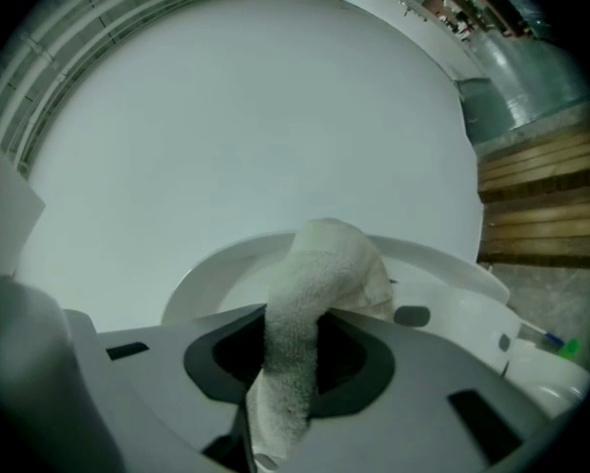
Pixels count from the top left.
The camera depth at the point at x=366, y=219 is 28.6 centimeters.
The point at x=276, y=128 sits 28.6 centimeters from the camera.
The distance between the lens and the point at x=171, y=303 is 11.2 centimeters.
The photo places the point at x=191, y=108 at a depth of 26.3 centimeters.
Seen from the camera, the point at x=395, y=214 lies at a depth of 29.1 centimeters.
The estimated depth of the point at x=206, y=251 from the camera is 25.3 centimeters.
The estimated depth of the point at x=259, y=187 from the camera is 26.9 centimeters.
